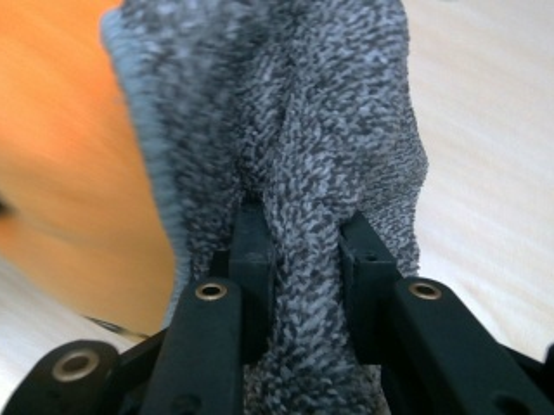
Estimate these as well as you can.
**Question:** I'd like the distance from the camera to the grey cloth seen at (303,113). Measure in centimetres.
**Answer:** 8.9 cm.

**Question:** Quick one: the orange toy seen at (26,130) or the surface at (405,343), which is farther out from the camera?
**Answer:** The orange toy seen at (26,130).

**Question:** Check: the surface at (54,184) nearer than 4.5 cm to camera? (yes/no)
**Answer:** No.

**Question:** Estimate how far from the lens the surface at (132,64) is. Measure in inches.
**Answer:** 3.0 in.

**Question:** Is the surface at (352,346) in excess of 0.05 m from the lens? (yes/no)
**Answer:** Yes.

